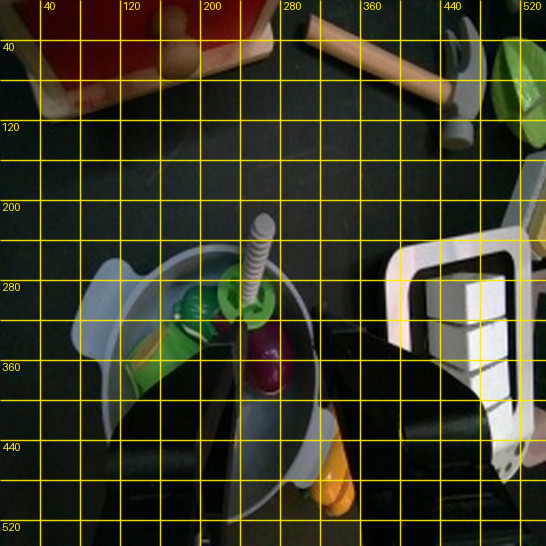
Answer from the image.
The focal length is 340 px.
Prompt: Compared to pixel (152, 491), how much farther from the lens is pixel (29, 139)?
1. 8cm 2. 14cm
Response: 2.

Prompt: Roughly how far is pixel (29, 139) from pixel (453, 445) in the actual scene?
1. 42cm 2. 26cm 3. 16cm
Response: 2.

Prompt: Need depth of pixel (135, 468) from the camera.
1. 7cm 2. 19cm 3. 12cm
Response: 1.

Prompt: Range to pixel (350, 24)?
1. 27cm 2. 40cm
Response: 1.

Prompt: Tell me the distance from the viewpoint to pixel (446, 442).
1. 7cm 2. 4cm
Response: 1.

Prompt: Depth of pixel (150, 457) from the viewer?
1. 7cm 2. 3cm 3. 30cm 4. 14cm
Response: 1.

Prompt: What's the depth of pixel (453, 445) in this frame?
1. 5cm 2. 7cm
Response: 2.

